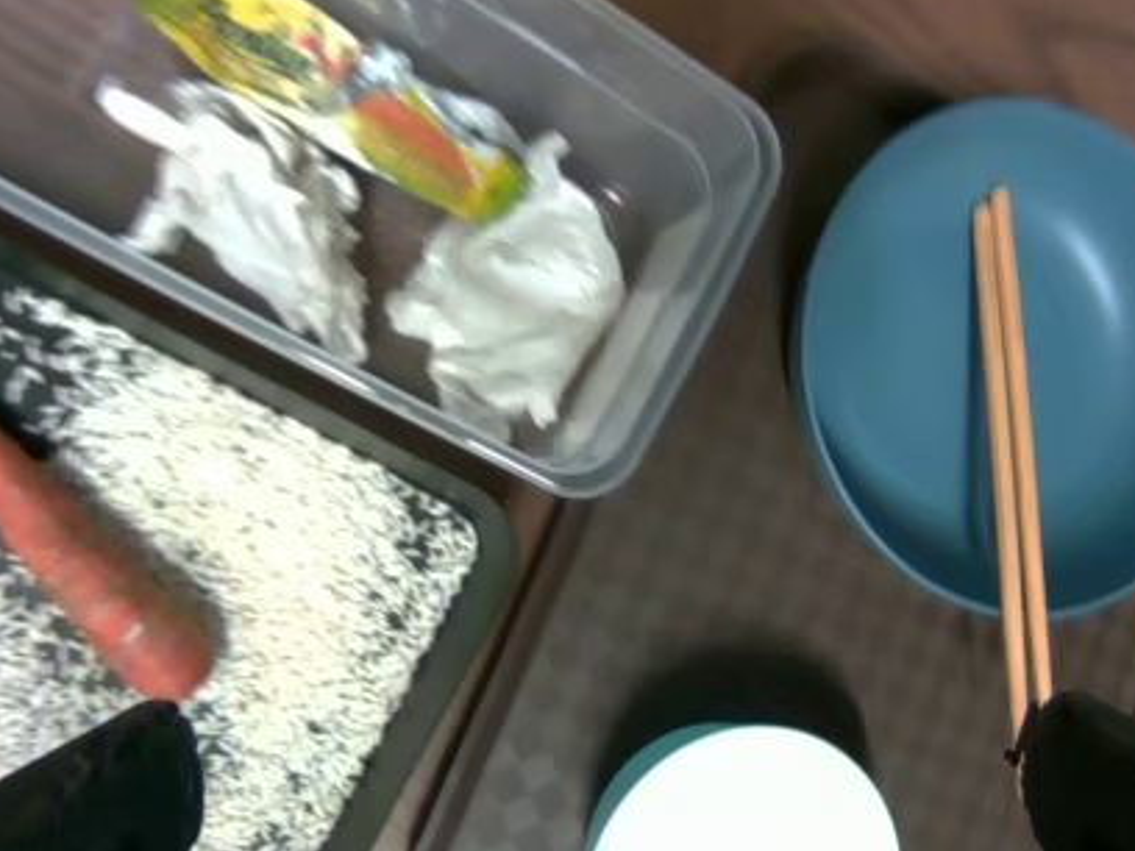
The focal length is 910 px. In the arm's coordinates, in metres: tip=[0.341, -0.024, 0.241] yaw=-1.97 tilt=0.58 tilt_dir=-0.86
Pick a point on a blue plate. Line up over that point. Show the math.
Blue plate: pixel (1133, 329)
Spot straight below the gripper: (414, 550)
Error right in the picture ~ 0.309 m
Error up in the picture ~ 0.094 m
Picture right, in the arm's axes = (cos(yaw), sin(yaw)) = (cos(-1.97), sin(-1.97)) = (-0.389, -0.921)
Picture up, in the arm's axes = (-sin(yaw), cos(yaw)) = (0.921, -0.389)
Move = error right * picture right + error up * picture up = 0.309 * (-0.389, -0.921) + 0.094 * (0.921, -0.389) = (-0.034, -0.321) m
Goal = tip + move = (0.341, -0.024) + (-0.034, -0.321) = (0.307, -0.345) m
Distance to move = sqrt((-0.034)**2 + (-0.321)**2) = 0.323 m
Lined up already (within 0.02 m)? 0.323 >= 0.02, so no
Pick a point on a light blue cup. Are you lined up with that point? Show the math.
Light blue cup: pixel (744, 827)
Spot straight below the gripper: (414, 550)
Error right in the picture ~ 0.129 m
Error up in the picture ~ -0.111 m
Picture right, in the arm's axes = (cos(yaw), sin(yaw)) = (cos(-1.97), sin(-1.97)) = (-0.389, -0.921)
Picture up, in the arm's axes = (-sin(yaw), cos(yaw)) = (0.921, -0.389)
Move = error right * picture right + error up * picture up = 0.129 * (-0.389, -0.921) + (-0.111) * (0.921, -0.389) = (-0.152, -0.076) m
Goal = tip + move = (0.341, -0.024) + (-0.152, -0.076) = (0.189, -0.100) m
Distance to move = sqrt((-0.152)**2 + (-0.076)**2) = 0.170 m
Lined up (within 0.02 m)? 0.170 >= 0.02, so no
